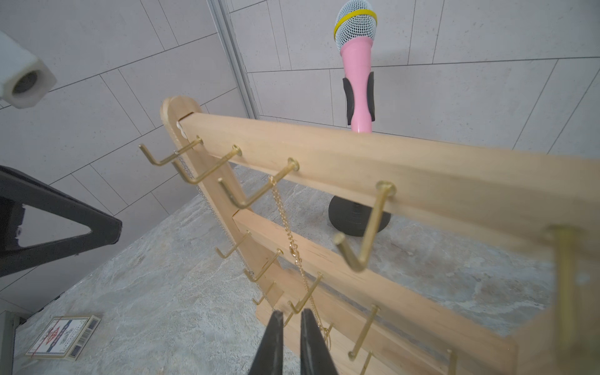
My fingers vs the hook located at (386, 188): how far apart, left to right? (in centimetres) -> 3.1 centimetres right
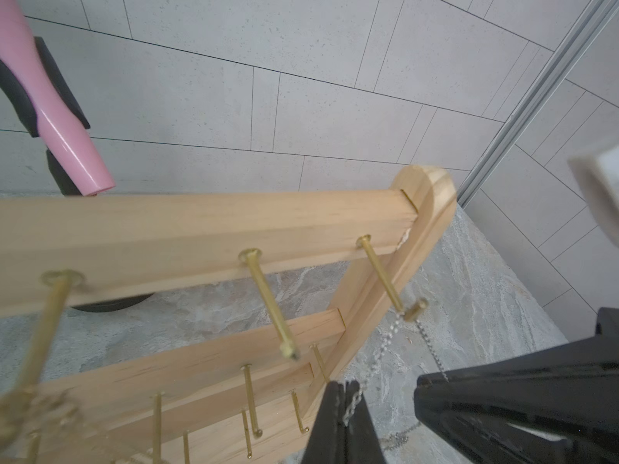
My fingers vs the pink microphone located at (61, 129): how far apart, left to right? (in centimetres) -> 19.3 centimetres left
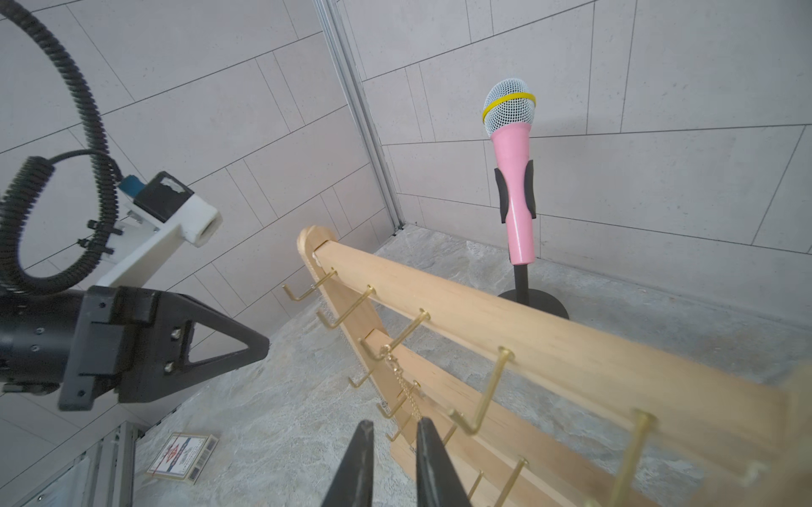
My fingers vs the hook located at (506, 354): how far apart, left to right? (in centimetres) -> 4.1 centimetres right
